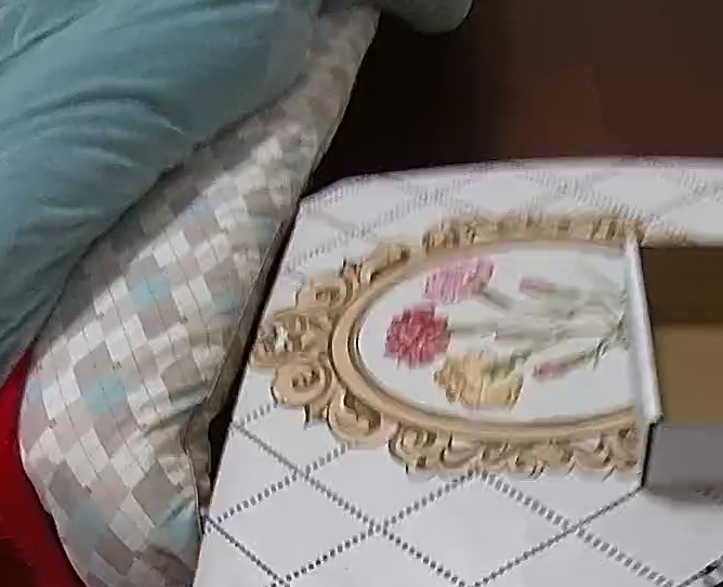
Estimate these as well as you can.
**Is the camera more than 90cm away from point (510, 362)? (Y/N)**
N

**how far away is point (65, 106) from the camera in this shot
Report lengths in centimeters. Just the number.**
48.3

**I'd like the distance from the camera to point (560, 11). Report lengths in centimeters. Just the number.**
165.1

